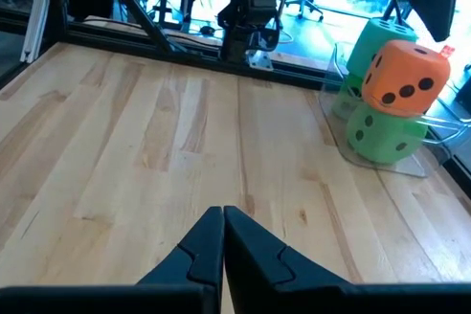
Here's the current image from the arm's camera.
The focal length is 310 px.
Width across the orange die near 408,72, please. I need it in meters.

0.094 meters

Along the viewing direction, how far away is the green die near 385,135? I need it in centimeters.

45.8 centimeters

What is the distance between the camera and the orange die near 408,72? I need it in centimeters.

40.6 centimeters

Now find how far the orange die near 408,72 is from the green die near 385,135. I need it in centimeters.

9.3 centimeters

